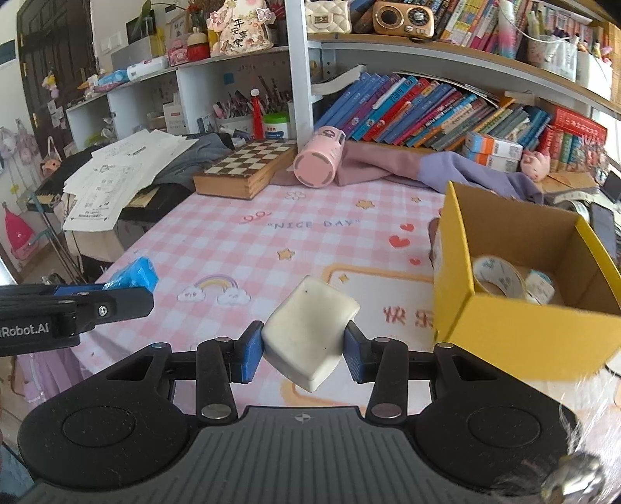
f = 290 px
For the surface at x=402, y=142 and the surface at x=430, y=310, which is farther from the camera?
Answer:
the surface at x=402, y=142
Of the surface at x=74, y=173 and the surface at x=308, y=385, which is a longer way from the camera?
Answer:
the surface at x=74, y=173
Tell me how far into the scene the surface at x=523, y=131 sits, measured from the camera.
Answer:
around 536 mm
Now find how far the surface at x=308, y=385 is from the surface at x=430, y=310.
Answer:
around 264 mm
